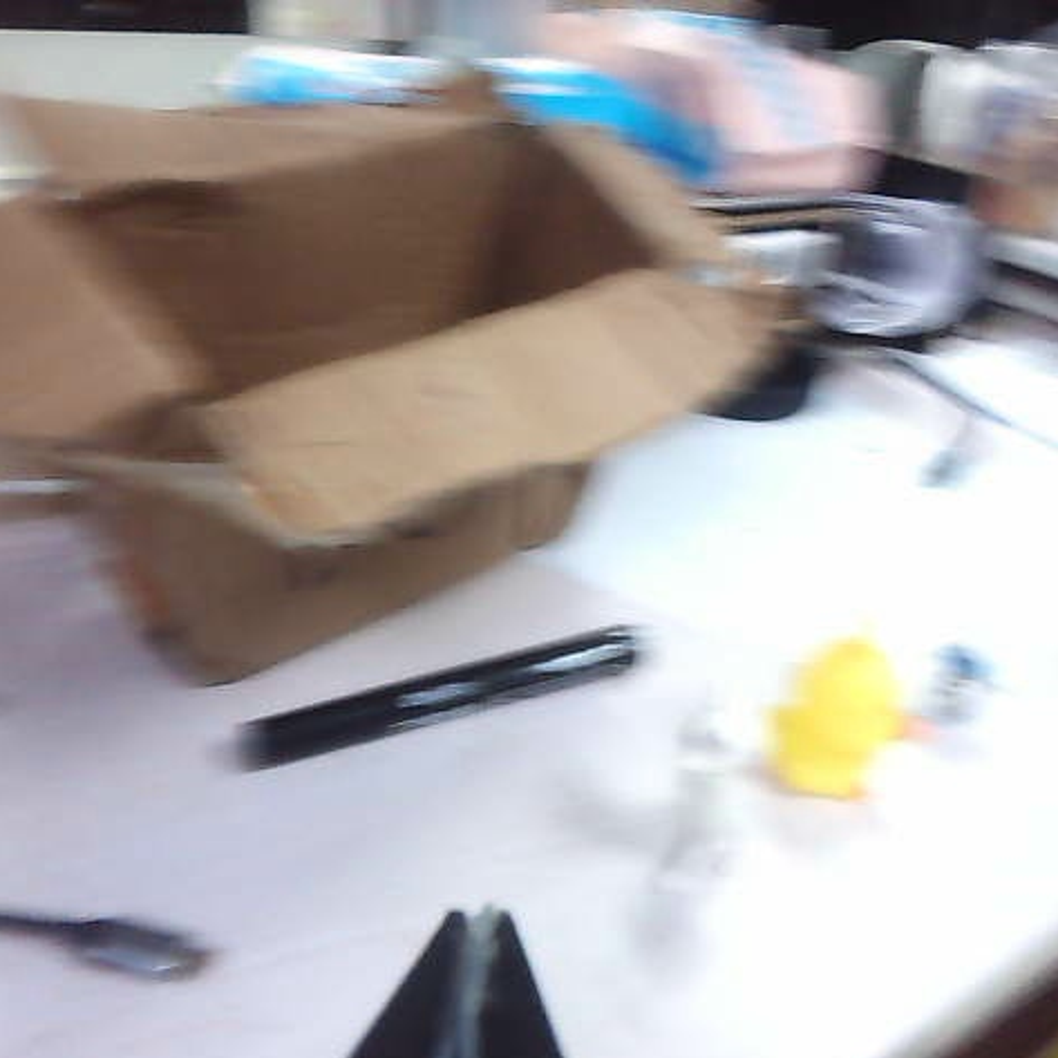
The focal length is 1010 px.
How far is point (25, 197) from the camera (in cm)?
29.5
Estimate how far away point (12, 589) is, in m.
0.389
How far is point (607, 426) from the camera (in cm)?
30.8
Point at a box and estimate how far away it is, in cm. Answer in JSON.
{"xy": [291, 329], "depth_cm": 38.9}
